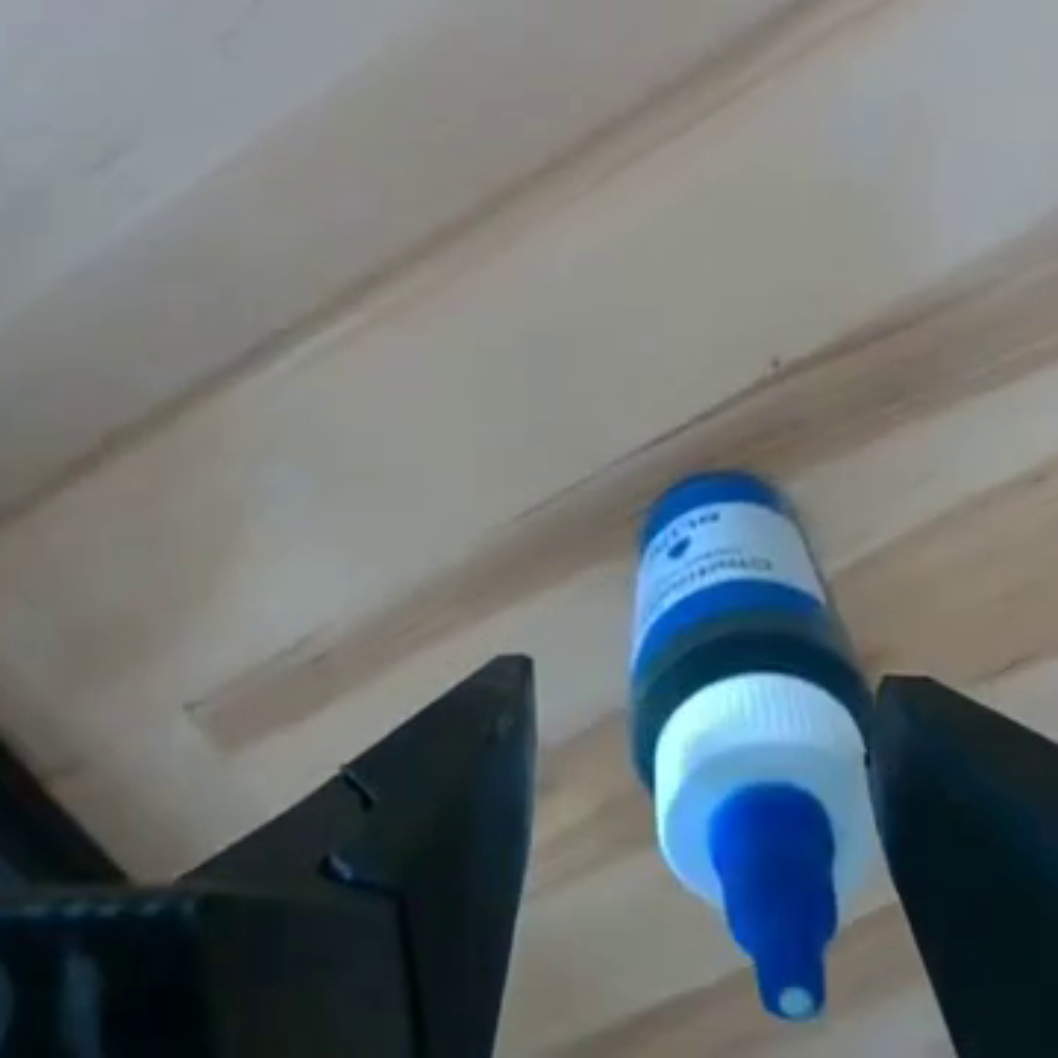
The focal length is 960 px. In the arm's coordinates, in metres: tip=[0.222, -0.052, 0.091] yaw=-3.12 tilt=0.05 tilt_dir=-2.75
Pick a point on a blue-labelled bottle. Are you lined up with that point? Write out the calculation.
Blue-labelled bottle: at (750, 700)
Where the gripper would land: (683, 593)
Gap right in the picture ≈ 0.007 m
Gap up in the picture ≈ -0.005 m
Picture right, in the arm's axes = (cos(yaw), sin(yaw)) = (cos(-3.12), sin(-3.12)) = (-1.000, -0.022)
Picture up, in the arm's axes = (-sin(yaw), cos(yaw)) = (0.022, -1.000)
Move = gap right * picture right + gap up * picture up = 0.007 * (-1.000, -0.022) + (-0.005) * (0.022, -1.000) = (-0.007, 0.005) m
Target = tip + move = (0.222, -0.052) + (-0.007, 0.005) = (0.215, -0.047) m
Length of the move = sqrt((-0.007)^2 + 0.005^2) = 0.009 m
Lined up (within 0.02 m)? 0.009 < 0.02, so yes
